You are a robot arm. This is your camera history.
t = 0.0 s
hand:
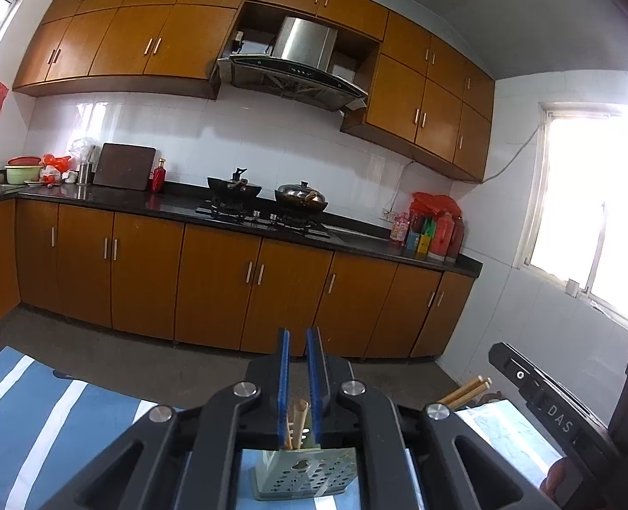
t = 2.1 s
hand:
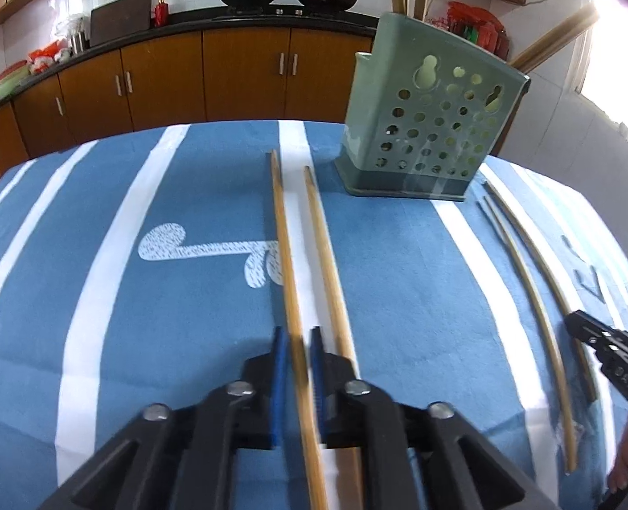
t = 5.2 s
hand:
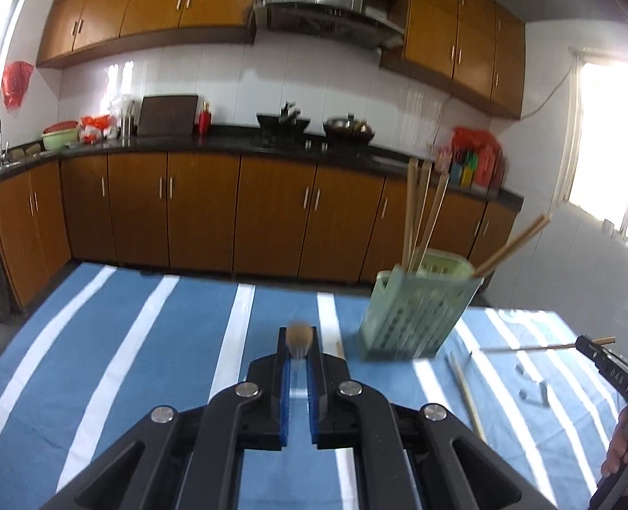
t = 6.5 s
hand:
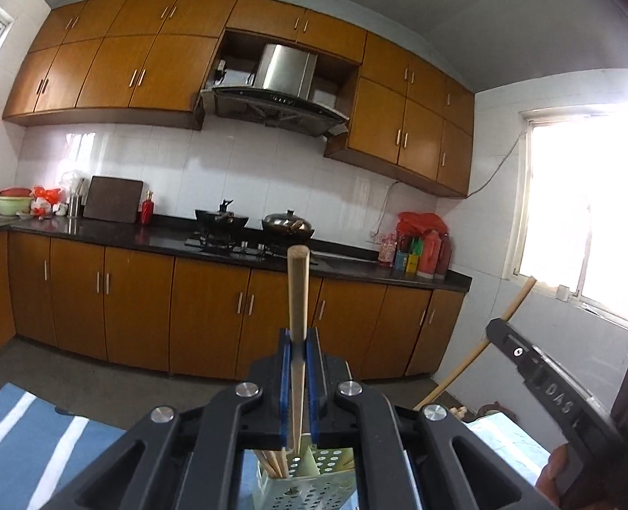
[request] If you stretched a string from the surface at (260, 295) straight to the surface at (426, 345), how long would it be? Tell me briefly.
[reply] Approximately 126.2 centimeters.
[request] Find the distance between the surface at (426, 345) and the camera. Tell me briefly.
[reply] I'd estimate 179.9 centimeters.
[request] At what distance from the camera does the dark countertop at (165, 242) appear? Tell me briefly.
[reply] The depth is 126.6 centimeters.
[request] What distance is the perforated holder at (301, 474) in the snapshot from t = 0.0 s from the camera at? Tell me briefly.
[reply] Estimated at 22.7 centimeters.
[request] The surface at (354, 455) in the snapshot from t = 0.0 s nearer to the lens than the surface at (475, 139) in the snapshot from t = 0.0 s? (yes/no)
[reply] yes
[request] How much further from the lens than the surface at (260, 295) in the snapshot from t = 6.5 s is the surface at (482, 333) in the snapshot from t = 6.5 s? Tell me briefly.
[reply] 26.8 centimeters.
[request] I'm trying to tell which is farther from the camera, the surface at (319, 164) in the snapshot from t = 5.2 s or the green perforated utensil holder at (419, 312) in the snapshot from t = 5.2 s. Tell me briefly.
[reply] Probably the surface at (319, 164) in the snapshot from t = 5.2 s.
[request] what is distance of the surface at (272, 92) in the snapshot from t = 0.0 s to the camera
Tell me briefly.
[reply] Roughly 160.7 centimeters.
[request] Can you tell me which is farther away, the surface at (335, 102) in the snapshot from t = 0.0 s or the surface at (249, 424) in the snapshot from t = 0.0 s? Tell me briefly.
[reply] I think the surface at (335, 102) in the snapshot from t = 0.0 s.
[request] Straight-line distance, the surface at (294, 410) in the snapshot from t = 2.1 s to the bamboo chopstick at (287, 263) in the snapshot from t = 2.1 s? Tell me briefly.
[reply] About 8.2 centimeters apart.
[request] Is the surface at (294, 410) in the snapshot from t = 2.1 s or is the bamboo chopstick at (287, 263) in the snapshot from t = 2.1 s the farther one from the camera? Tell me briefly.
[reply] I think the bamboo chopstick at (287, 263) in the snapshot from t = 2.1 s.
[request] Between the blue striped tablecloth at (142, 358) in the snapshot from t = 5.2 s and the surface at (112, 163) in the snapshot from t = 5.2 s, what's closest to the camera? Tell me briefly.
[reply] That's the blue striped tablecloth at (142, 358) in the snapshot from t = 5.2 s.
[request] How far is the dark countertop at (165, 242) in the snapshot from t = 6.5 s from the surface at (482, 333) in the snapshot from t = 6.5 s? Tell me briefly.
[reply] I'd say 208.8 centimeters.
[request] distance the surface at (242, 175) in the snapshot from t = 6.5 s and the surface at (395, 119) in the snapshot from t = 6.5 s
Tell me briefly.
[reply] Best guess: 111.4 centimeters.
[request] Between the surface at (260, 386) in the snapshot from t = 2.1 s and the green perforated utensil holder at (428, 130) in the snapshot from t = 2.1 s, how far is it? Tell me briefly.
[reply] Close to 19.6 centimeters.
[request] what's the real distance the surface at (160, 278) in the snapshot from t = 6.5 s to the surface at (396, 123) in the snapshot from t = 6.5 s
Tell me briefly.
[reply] That's roughly 171.2 centimeters.
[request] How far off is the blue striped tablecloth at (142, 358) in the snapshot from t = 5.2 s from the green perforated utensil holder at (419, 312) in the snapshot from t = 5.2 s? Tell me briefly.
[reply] Looks like 34.4 centimeters.
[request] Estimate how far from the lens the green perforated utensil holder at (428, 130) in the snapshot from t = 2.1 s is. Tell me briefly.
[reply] 17.7 centimeters from the camera.
